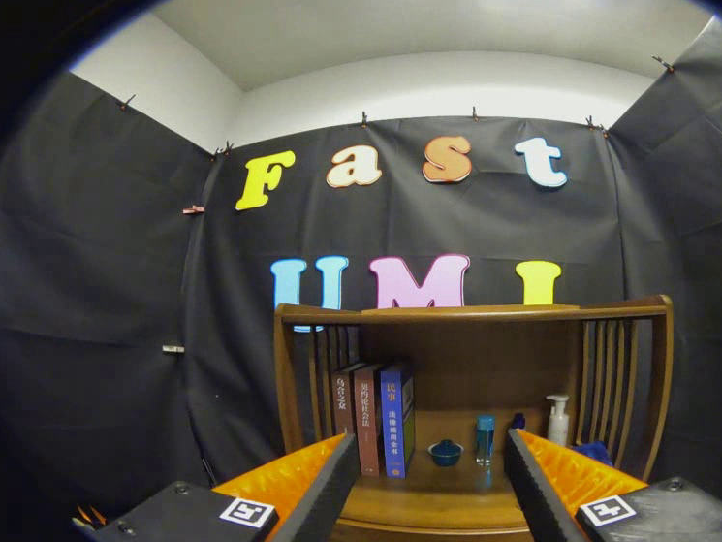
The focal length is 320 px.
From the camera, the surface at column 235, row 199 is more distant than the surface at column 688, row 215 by 82.6 centimeters.
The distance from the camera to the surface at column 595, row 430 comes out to 44.7 centimeters.
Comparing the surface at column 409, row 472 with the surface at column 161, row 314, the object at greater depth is the surface at column 161, row 314.
